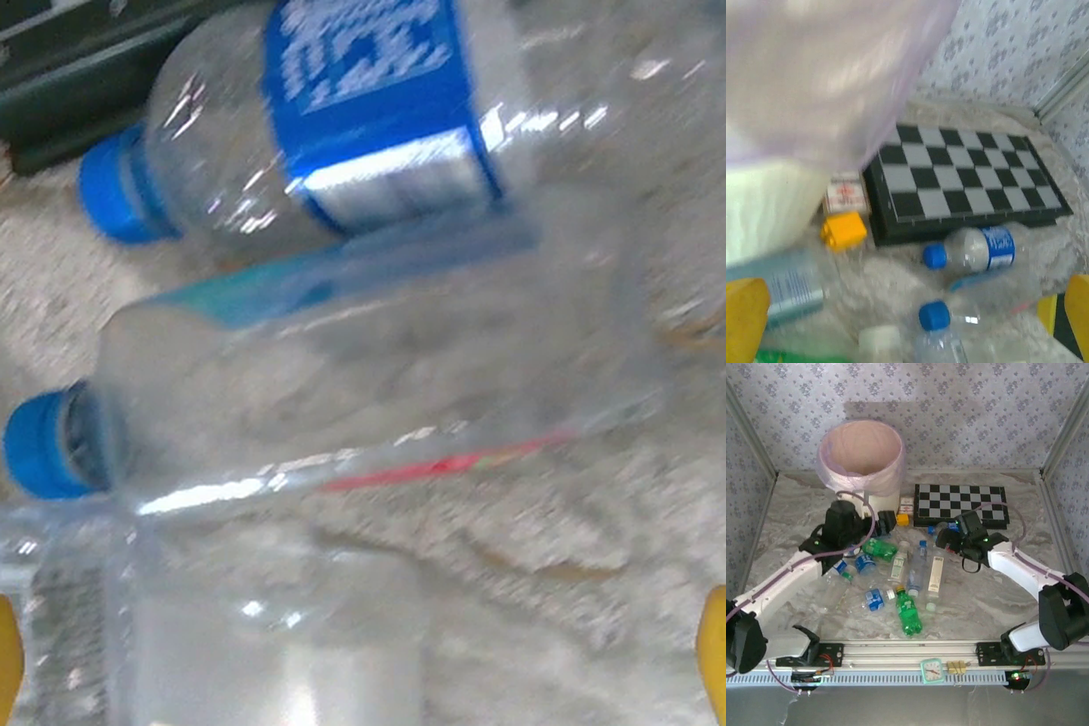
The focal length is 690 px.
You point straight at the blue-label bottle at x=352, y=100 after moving 0 cm left and 6 cm up.
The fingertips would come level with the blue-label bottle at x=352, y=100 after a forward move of 7 cm.
